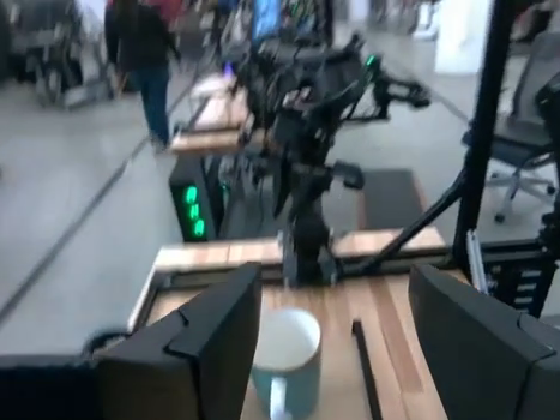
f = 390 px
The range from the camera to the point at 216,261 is 1.03 m.
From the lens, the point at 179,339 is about 0.07 m away.
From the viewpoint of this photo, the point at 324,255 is 0.92 m away.
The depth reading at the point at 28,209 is 3.45 m.
